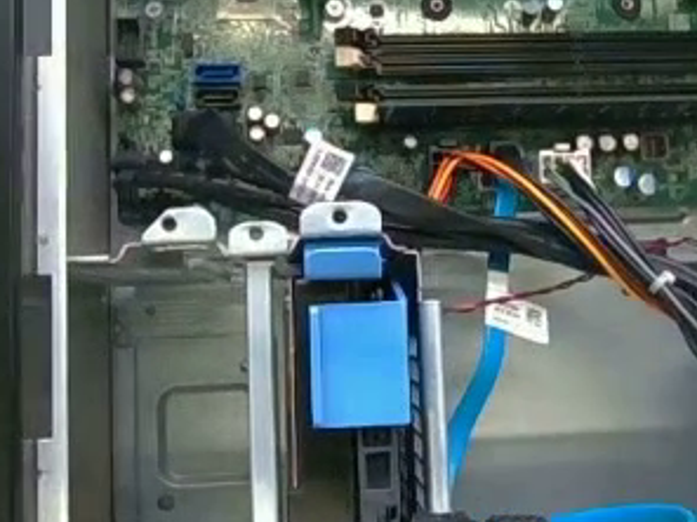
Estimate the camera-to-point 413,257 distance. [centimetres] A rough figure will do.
roughly 21 cm
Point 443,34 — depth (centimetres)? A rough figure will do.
roughly 34 cm
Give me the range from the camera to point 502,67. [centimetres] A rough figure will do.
roughly 34 cm
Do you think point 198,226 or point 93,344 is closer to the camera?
point 198,226
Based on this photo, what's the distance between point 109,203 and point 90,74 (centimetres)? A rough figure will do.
roughly 5 cm
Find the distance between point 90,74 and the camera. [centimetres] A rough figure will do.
roughly 31 cm
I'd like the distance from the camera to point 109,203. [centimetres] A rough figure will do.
roughly 34 cm
